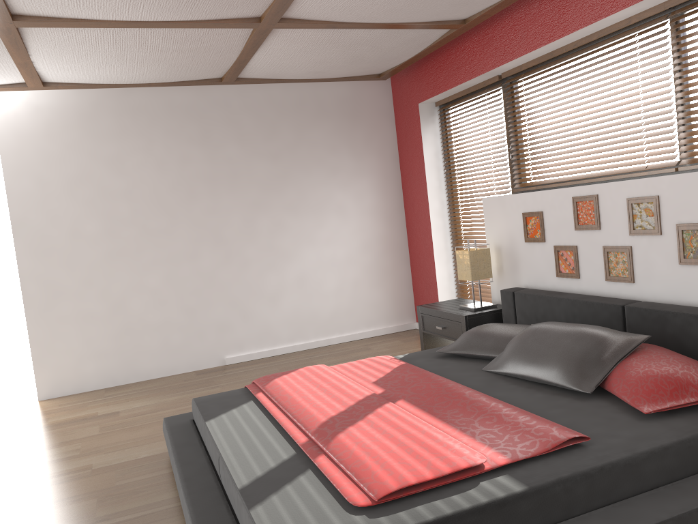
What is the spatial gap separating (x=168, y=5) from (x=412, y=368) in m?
2.24

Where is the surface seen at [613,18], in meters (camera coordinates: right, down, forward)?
(1.47, -1.35, 3.35)

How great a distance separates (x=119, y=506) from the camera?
2.72 meters

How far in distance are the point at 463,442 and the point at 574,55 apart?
281cm

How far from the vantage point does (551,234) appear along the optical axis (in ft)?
12.6

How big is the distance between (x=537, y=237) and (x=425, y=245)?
175 centimetres

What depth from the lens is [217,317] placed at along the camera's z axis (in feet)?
17.4

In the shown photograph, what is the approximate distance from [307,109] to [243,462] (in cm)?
392

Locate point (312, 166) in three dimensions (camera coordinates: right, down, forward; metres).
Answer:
(-0.34, -0.88, 5.57)

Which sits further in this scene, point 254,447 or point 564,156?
point 564,156

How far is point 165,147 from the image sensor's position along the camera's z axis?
5.10 meters

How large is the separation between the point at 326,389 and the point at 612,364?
129 cm

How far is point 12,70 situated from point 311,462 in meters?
3.35

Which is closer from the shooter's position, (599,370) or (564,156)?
(599,370)

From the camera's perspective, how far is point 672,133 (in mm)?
3307

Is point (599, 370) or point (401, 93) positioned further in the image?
point (401, 93)

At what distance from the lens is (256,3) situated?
10.7 feet

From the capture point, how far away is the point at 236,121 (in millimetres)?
5310

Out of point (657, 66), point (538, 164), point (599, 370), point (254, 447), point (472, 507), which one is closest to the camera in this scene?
point (472, 507)

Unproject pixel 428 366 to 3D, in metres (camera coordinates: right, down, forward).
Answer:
(0.44, 0.58, 3.32)

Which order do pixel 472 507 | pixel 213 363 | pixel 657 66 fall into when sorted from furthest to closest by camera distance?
pixel 213 363, pixel 657 66, pixel 472 507

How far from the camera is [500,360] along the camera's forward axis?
304 cm

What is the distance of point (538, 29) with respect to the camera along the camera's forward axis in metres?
3.84
